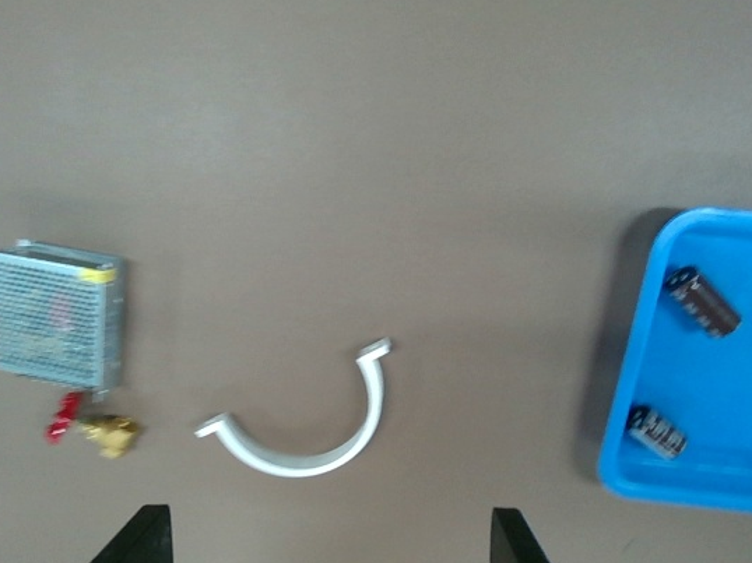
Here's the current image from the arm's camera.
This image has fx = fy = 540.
To place the perforated metal box @ 55,296 at the capacitor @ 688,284, which direction across the image would it travel, left or right?
right

Can you tell me whether moving the gripper 18 centimeters forward would leave its fingertips short of the capacitor? (Y/N)
Y

